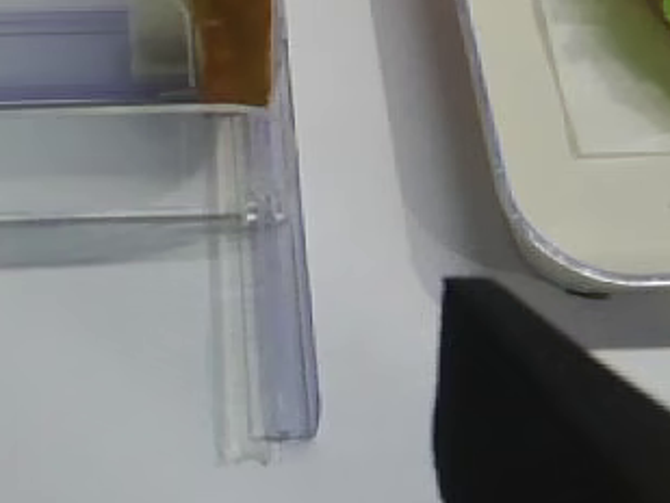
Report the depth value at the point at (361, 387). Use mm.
315 mm
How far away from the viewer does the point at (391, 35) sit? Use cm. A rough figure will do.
37 cm
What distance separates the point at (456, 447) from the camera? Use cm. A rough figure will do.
12 cm
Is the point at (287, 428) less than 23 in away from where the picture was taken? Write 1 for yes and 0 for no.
1
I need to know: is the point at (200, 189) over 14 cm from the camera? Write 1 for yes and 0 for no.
1
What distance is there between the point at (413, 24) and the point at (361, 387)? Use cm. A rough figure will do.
13 cm
